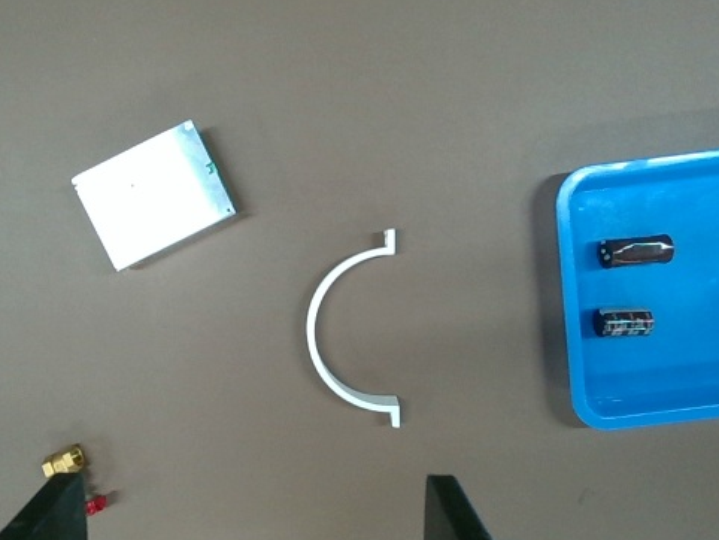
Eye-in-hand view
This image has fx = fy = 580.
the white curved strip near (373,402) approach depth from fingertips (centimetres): 41.5
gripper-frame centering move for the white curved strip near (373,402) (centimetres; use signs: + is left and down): -9.3, 8.9
